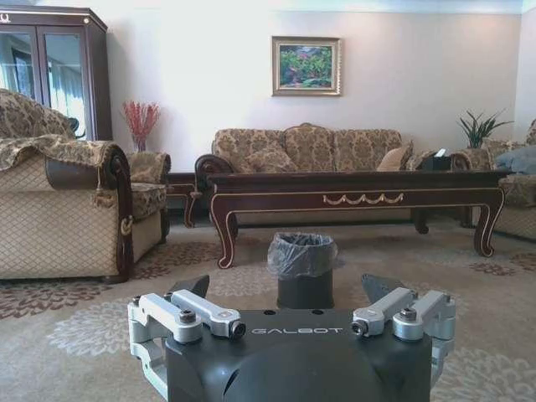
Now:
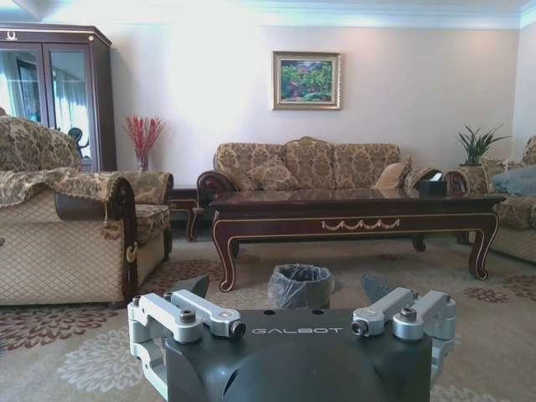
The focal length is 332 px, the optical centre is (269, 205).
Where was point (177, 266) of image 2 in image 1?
[174, 248]
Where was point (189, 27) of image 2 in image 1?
[187, 11]
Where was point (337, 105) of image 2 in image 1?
[336, 91]
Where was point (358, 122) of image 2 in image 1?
[358, 109]
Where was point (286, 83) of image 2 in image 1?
[285, 68]
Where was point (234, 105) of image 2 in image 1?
[233, 92]
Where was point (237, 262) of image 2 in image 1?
[236, 243]
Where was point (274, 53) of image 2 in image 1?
[273, 38]
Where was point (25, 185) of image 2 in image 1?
[14, 150]
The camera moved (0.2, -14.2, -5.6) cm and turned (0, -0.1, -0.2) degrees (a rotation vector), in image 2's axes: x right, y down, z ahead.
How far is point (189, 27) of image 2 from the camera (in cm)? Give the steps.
Match in image 1: (187, 11)
Lens distortion: small
With the camera's turn undone = (187, 11) rotated by (0, 0.1, 0.2) degrees = (188, 11)
Disparity in y = 11 - 27 = -16 px
Pixels from centre = 11 - 205 = -194 px
Depth = (focal length * move down - pixels from centre * move ahead) / disparity = (332 * (-14.2) - (-194) * (-5.6)) / (-16) = (-4714.4 - 1086.4) / (-16) = -5800.8 / (-16) = 362.6 cm
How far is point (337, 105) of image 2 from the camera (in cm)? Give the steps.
Match in image 1: (336, 91)
Lens distortion: small
With the camera's turn undone = (336, 91) rotated by (0, 0.1, 0.2) degrees = (337, 91)
Disparity in y = 91 - 105 = -14 px
Pixels from centre = 91 - 205 = -114 px
Depth = (focal length * move down - pixels from centre * move ahead) / disparity = (332 * (-14.2) - (-114) * (-5.6)) / (-14) = (-4714.4 - 638.4) / (-14) = -5352.8 / (-14) = 382.3 cm
